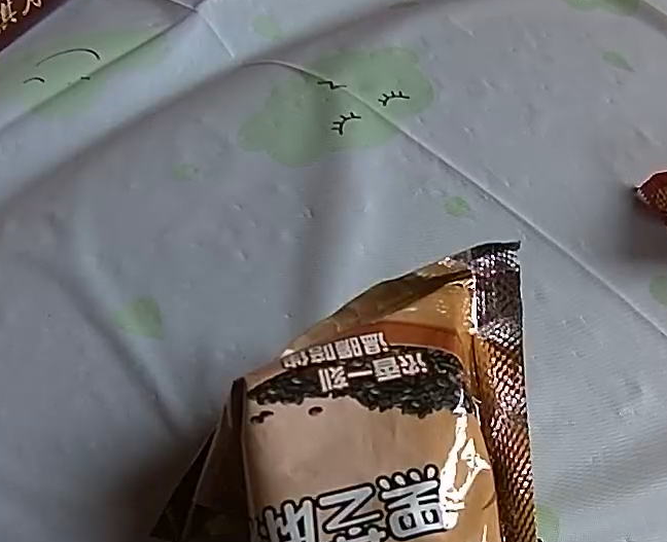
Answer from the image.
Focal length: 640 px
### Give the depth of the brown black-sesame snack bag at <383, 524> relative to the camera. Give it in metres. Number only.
0.085

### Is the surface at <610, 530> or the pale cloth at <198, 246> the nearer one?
surface at <610, 530>

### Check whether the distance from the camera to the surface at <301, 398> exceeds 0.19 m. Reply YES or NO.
NO

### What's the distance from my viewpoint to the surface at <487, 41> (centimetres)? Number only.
22.6

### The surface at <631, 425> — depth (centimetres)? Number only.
13.6

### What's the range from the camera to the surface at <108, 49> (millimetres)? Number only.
216

